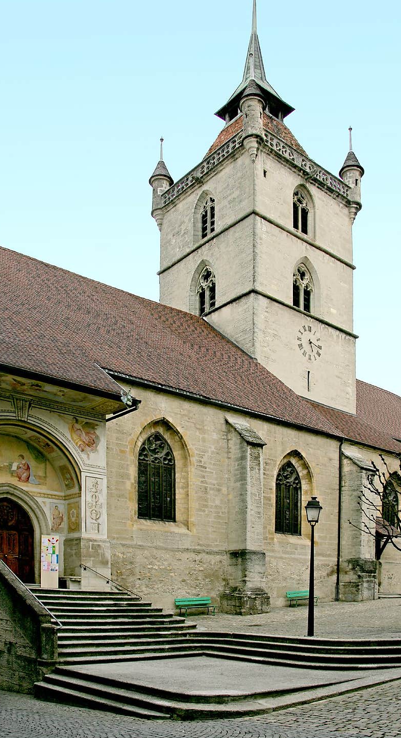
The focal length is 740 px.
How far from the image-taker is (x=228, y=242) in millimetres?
30051

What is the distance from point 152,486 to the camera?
2017 centimetres

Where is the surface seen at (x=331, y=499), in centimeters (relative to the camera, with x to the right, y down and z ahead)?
(454, 454, 2557)

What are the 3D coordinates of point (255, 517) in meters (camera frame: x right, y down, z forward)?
(1.60, 4.30, 21.37)

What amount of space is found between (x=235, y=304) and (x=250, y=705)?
69.7 feet

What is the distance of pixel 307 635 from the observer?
48.3 ft

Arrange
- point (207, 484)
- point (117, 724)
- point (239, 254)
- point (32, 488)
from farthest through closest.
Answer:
point (239, 254) > point (207, 484) > point (32, 488) > point (117, 724)

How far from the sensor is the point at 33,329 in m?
18.5

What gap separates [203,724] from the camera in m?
8.00

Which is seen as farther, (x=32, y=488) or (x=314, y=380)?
(x=314, y=380)

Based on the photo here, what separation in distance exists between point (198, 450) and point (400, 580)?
13.3m

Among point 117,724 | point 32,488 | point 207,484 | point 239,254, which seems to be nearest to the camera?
point 117,724

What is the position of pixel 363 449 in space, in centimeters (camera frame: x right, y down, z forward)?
(622, 309, 2814)

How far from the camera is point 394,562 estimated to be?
97.7 feet

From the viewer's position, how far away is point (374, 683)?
32.8 ft

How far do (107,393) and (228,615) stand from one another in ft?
25.5

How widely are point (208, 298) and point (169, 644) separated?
18.8 meters

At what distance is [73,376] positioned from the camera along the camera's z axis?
16331 millimetres

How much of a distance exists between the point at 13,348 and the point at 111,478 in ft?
14.8

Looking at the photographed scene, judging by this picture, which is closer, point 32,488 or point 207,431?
point 32,488

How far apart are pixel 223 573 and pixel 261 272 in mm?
12226

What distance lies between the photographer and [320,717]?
8021mm

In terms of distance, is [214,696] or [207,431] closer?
[214,696]
